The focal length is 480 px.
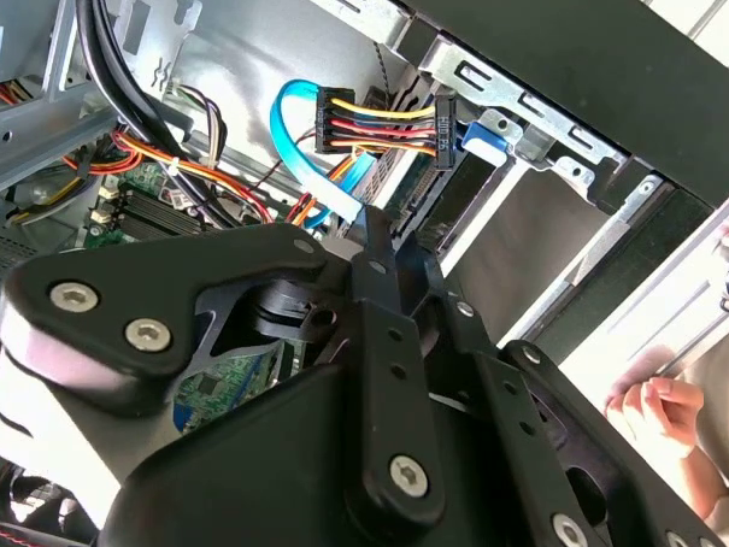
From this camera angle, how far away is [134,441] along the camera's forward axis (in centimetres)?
6.6

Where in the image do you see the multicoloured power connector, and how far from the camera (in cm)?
(381, 123), 16.6 cm

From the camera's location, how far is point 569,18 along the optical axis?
14.5 cm

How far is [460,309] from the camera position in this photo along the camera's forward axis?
0.426 ft

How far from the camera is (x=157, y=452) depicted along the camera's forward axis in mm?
62

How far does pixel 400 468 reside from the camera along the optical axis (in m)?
0.064

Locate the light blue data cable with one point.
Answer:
(292, 153)

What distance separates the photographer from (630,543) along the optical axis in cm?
8.0

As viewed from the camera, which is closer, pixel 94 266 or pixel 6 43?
pixel 94 266

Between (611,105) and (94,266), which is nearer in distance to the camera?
(94,266)

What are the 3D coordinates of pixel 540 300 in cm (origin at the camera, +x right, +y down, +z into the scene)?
(7.5, 1.1, 20.3)

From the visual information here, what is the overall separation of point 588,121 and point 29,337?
166 mm

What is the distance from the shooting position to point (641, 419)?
431 mm

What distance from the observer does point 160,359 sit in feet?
0.221

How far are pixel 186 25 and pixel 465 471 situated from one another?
0.844ft

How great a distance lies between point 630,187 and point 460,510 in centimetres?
15.0

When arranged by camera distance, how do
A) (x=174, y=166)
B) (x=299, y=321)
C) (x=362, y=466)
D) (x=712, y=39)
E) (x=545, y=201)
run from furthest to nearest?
1. (x=712, y=39)
2. (x=545, y=201)
3. (x=174, y=166)
4. (x=299, y=321)
5. (x=362, y=466)

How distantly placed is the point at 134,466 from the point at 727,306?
1.571 feet

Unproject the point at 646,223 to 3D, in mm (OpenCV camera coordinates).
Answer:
(105, -19, 179)
